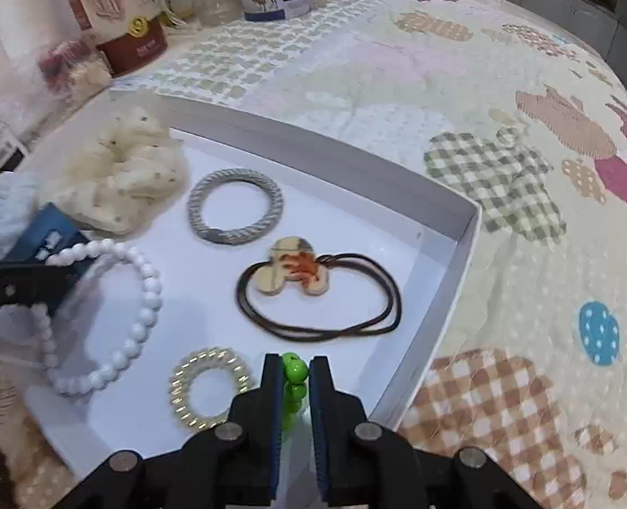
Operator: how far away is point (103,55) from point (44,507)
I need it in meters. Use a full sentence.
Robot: A string stretched from point (44,507) to point (103,55) would measure 0.468 m.
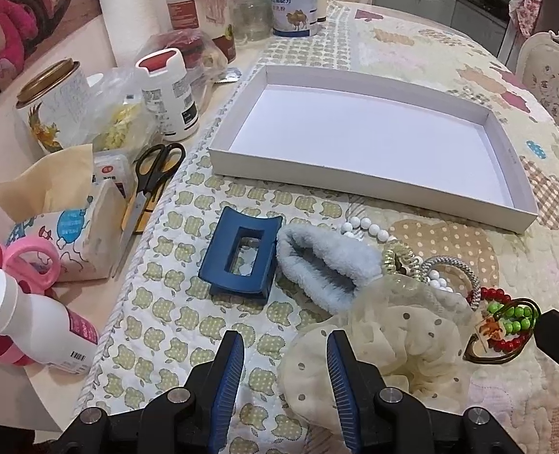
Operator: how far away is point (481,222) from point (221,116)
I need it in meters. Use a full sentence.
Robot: A string stretched from point (221,116) to point (481,222) would measure 0.328 m.
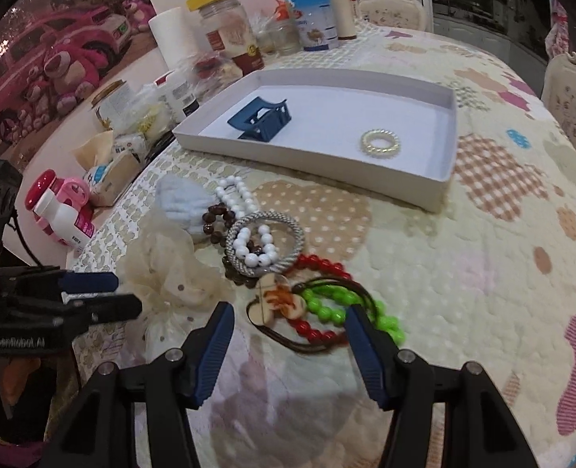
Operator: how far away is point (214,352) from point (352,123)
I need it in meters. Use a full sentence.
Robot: A string stretched from point (352,123) to point (214,352) would measure 0.267 m.
